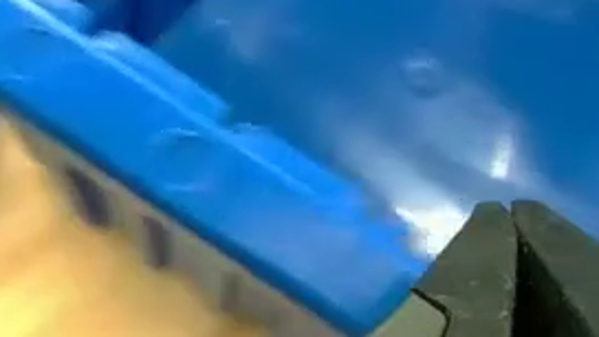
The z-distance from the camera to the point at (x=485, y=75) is 28 cm.
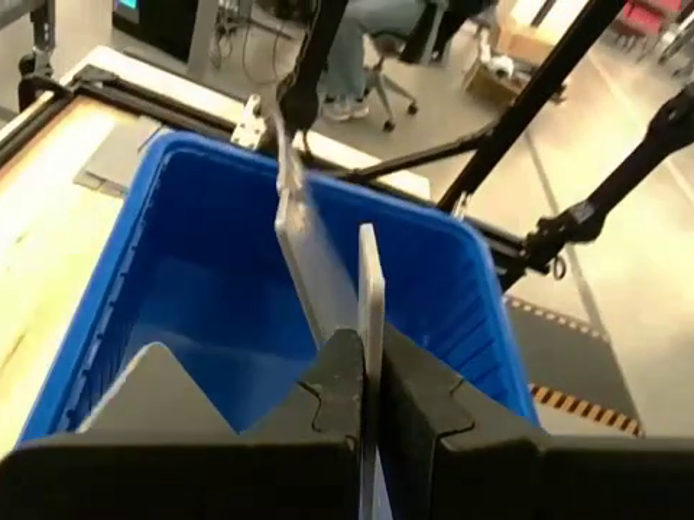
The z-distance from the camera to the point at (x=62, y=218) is 64 cm.
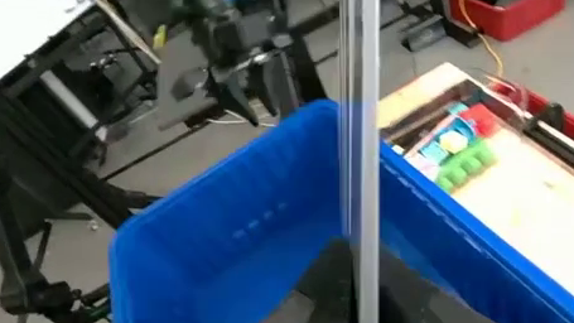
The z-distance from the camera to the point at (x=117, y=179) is 295 cm.
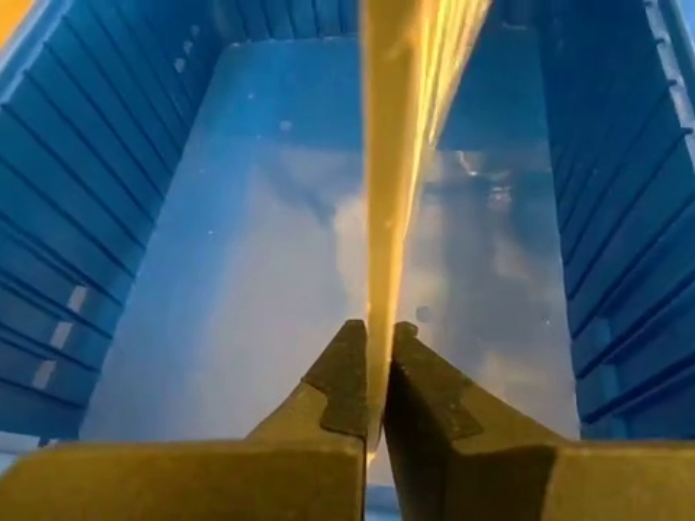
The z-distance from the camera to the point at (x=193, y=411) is 28 cm.
